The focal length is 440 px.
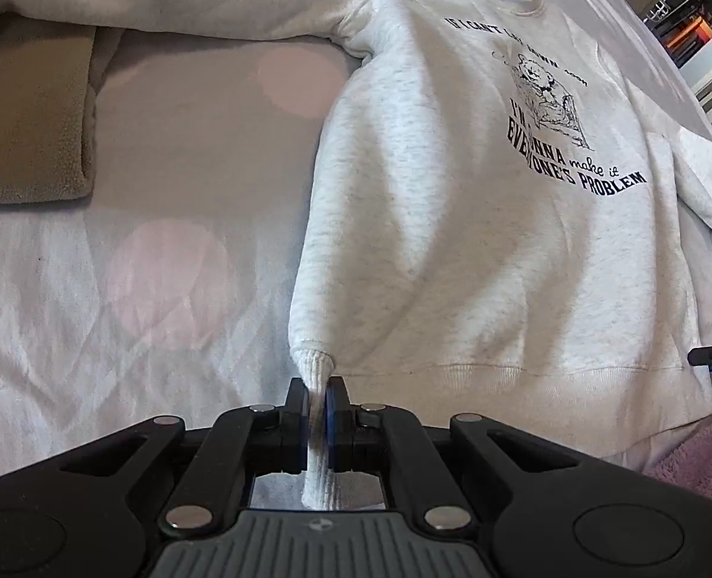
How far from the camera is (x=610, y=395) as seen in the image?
0.942 ft

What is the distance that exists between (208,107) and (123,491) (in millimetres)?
257

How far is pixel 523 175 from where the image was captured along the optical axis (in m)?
0.324

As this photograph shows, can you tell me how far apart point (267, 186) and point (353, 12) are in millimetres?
184

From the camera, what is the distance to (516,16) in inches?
18.41

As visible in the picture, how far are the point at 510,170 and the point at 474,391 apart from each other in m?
0.173

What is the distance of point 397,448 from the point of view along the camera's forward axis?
8.5cm

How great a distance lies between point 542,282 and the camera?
29.4cm

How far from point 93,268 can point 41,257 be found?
0.032 m

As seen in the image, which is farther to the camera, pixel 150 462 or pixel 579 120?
pixel 579 120

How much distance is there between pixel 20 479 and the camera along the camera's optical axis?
5.6cm

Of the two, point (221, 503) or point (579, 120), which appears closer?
point (221, 503)

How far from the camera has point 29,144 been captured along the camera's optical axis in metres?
0.170

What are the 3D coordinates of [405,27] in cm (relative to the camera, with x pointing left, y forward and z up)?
(-4.2, 29.5, 20.1)

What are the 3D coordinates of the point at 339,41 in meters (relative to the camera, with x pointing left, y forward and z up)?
(0.010, 0.323, 0.204)

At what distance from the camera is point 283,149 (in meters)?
0.271

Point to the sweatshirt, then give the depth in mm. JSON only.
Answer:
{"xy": [464, 184], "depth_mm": 254}

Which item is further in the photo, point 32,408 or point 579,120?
point 579,120
